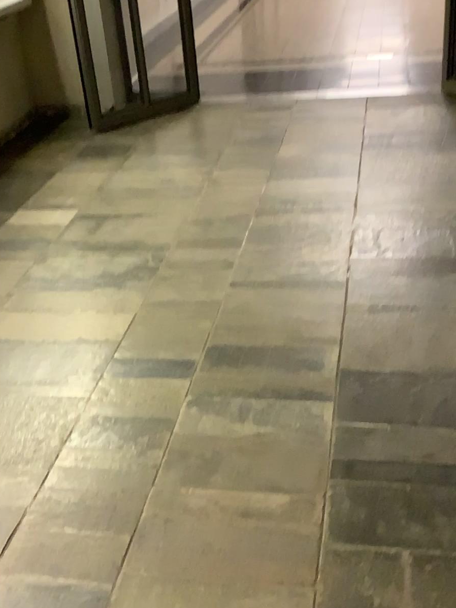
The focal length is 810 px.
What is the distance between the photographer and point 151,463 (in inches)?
86.9

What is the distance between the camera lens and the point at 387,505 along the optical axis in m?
1.99

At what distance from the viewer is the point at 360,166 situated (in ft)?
13.6

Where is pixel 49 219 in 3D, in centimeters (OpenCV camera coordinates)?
(-86, -40, 388)

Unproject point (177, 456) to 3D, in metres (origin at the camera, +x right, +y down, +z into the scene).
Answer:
(-0.14, 0.42, 2.23)

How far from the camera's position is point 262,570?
1.84m

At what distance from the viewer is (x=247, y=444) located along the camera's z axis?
2249 millimetres

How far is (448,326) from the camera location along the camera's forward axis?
2.71 metres

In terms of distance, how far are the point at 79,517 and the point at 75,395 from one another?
0.56 metres

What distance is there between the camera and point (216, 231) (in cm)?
358

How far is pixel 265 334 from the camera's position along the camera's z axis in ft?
9.07

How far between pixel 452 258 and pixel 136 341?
1.28 m

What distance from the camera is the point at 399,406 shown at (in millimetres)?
2337

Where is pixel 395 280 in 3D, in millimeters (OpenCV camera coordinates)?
(622, -86, 3024)

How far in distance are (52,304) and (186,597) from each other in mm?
1586

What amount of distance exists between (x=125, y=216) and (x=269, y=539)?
2231 millimetres
